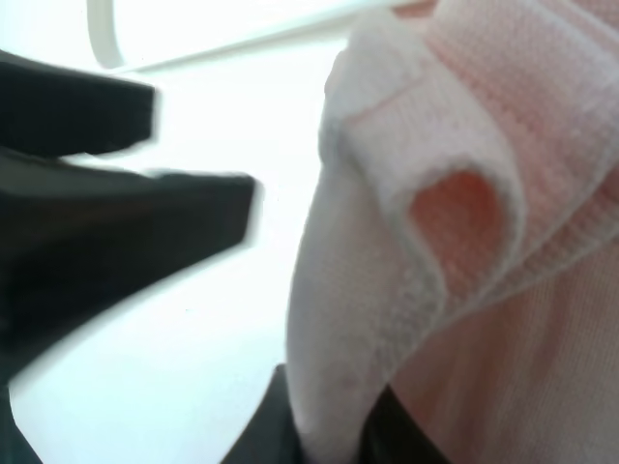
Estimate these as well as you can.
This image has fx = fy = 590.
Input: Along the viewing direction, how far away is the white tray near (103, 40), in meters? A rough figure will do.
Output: 0.36 m, roughly.
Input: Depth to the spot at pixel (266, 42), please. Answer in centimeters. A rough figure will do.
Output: 24 cm.
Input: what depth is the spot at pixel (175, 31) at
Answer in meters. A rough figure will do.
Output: The camera is 0.30 m from the spot at pixel (175, 31).
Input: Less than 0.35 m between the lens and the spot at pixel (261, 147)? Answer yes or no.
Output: yes
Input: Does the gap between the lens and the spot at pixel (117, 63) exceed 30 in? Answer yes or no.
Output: no
